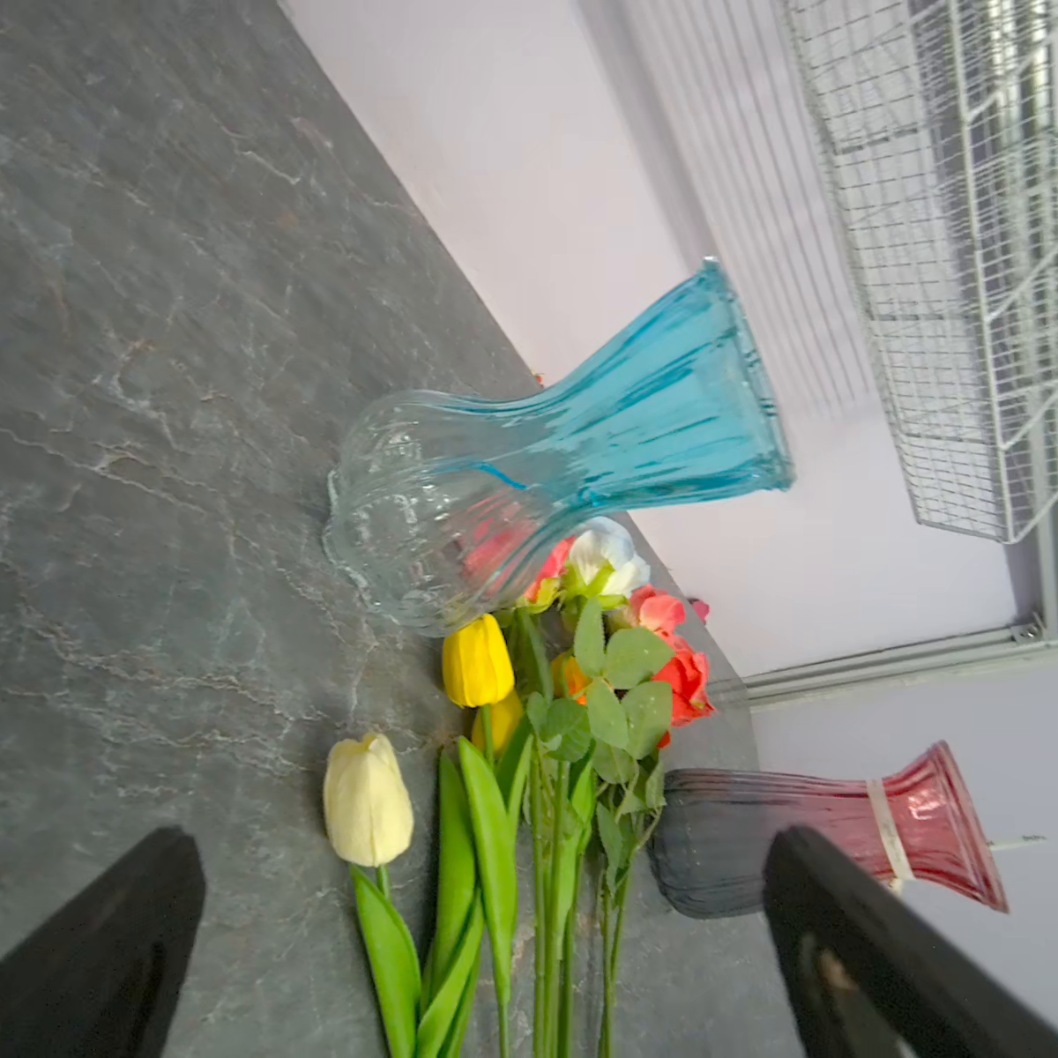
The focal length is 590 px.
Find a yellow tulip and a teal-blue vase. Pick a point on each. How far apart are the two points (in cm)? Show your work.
Yellow tulip: pixel (368, 806), depth ≈ 22.5 cm
Teal-blue vase: pixel (462, 479), depth ≈ 24.4 cm
Difference across the image ≈ 12.3 cm
Depth difference = 24.4 - 22.5 = 1.9 cm
Straight-line distance = sqrt(difference across the image^2 + depth difference^2) = sqrt(12.3^2 + 1.9^2) = 12.4 cm
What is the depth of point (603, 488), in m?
0.236
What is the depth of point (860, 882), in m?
0.076
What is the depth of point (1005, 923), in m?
0.647
